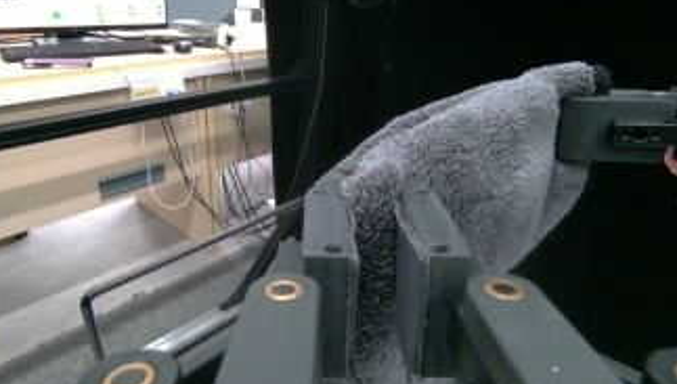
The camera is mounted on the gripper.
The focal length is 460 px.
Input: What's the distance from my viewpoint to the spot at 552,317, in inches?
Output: 2.6 inches.
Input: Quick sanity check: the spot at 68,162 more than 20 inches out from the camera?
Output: Yes.
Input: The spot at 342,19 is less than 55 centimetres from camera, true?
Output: No.
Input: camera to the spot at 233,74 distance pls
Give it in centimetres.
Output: 152.0 centimetres.
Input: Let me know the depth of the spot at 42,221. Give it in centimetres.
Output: 123.6 centimetres.
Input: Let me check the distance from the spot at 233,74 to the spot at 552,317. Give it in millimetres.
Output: 1560 millimetres.
